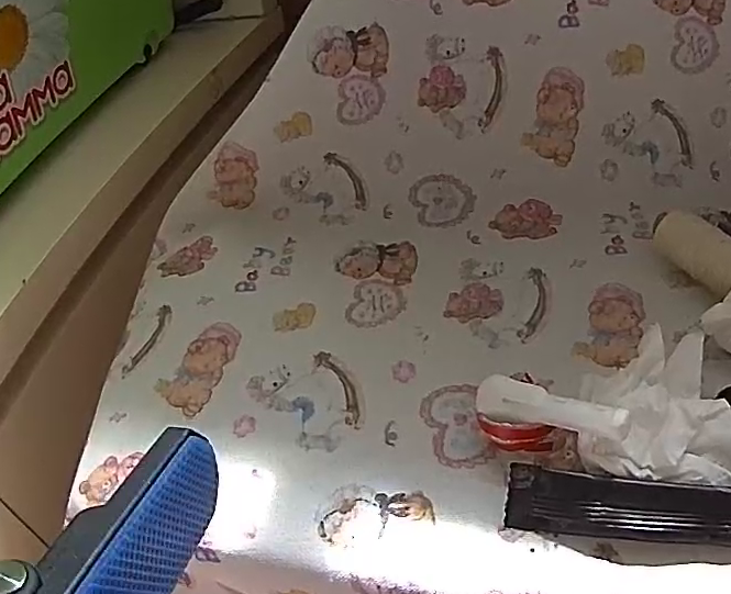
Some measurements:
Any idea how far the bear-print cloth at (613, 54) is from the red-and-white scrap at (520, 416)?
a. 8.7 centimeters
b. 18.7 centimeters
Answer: b
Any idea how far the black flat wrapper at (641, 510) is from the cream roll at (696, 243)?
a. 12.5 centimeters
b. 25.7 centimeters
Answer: a
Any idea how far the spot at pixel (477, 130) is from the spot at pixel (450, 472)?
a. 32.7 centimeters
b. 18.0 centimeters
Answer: b
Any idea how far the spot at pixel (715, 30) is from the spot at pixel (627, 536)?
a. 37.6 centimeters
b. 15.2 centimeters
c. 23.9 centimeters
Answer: c
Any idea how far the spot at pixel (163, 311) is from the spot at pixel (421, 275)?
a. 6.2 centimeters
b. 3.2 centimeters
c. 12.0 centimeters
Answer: c
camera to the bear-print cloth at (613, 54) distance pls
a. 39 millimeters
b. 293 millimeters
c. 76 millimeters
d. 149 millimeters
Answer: b
